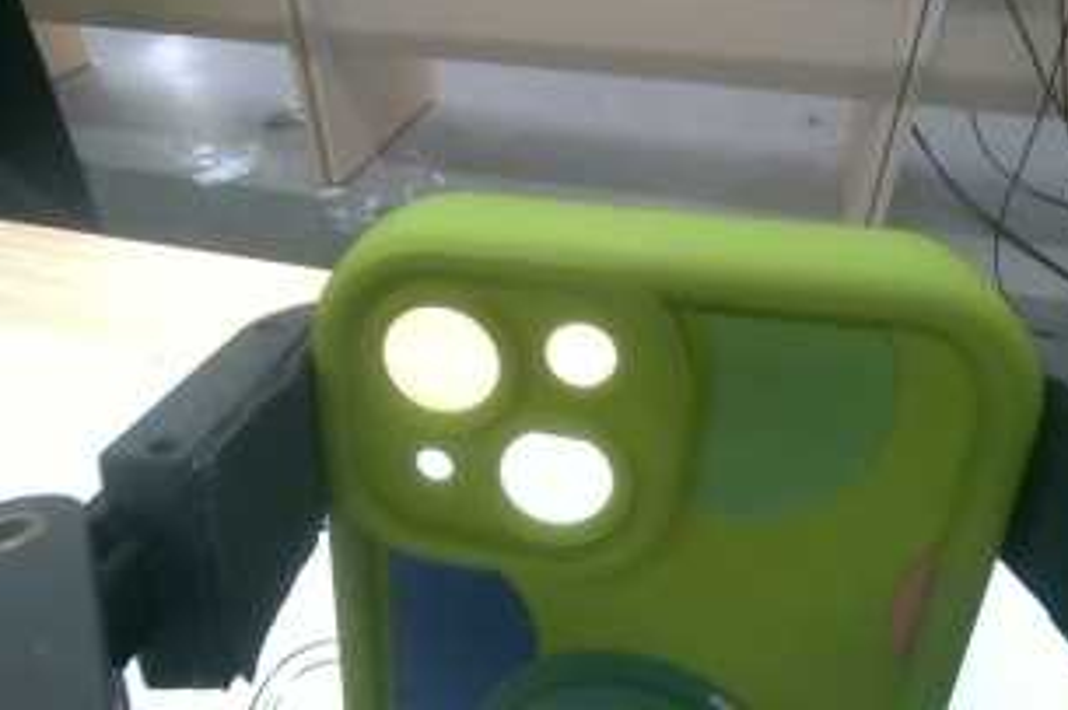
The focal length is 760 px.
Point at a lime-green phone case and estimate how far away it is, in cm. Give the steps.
Location: (681, 414)
Endpoints: (323, 452), (1027, 452)
Size in the image = 1027 - 323 = 704 px
Actual size ≈ 8.0 cm
Depth = focal length · actual size / size in the image = 760 · 8.0 / 704 = 8.6 cm
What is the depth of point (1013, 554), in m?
0.09
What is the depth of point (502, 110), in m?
2.12
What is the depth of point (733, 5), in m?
1.36
